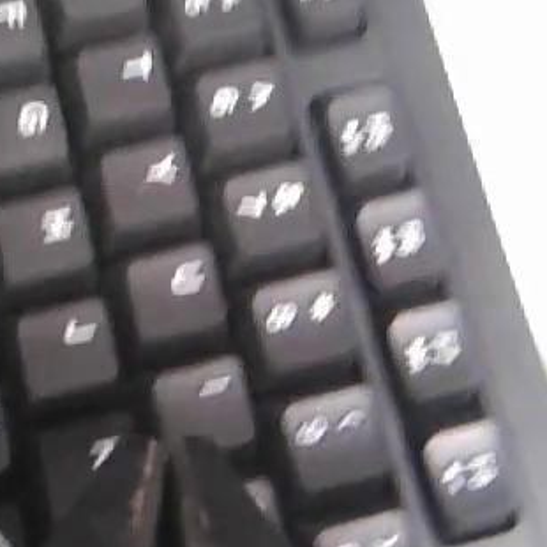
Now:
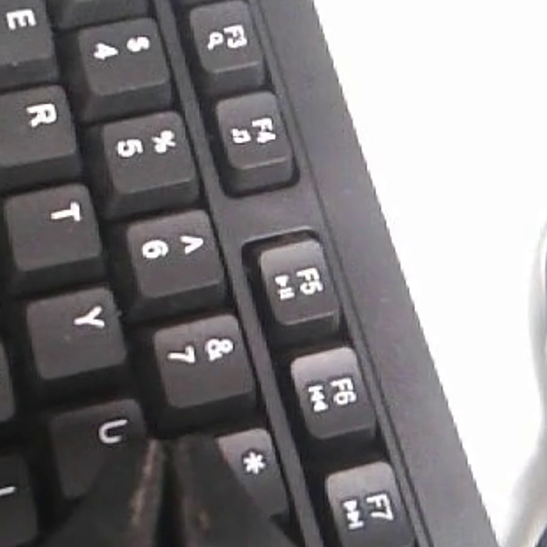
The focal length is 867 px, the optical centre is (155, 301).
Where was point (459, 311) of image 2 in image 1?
[518, 175]
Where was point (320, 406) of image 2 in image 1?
[387, 249]
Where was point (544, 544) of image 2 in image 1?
out of view
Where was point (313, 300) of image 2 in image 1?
[381, 148]
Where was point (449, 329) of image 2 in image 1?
[507, 192]
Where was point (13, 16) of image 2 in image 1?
out of view
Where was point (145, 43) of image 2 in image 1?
out of view
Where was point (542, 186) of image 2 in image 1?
out of view
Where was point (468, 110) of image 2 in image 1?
out of view
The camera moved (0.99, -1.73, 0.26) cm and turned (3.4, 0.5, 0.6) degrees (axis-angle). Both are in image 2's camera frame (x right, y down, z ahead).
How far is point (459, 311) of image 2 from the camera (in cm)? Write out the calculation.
Match in image 1: (518, 175)
Lens distortion: small
Corrected for the turn = (518, 175) rotated by (-3.4, -0.5, -0.6) degrees = (506, 224)
Shift in y = 224 - 311 = -87 px
Pixels from centre = 224 - 301 = -77 px
Depth = (focal length × move down - pixels from centre × move ahead) / shift = (867 × (-1.73) - (-77) × 0.26) / (-87) = (-1499.91 - (-20.02)) / (-87) = -1479.89 / (-87) = 17.0 cm
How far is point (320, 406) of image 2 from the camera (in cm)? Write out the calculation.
Match in image 1: (387, 249)
Lens distortion: small
Corrected for the turn = (387, 249) rotated by (-3.4, -0.5, -0.6) degrees = (378, 298)
Shift in y = 298 - 406 = -108 px
Pixels from centre = 298 - 301 = -3 px
Depth = (focal length × move down - pixels from centre × move ahead) / shift = (867 × (-1.73) - (-3) × 0.26) / (-108) = (-1499.91 - (-0.78)) / (-108) = -1499.13 / (-108) = 13.9 cm
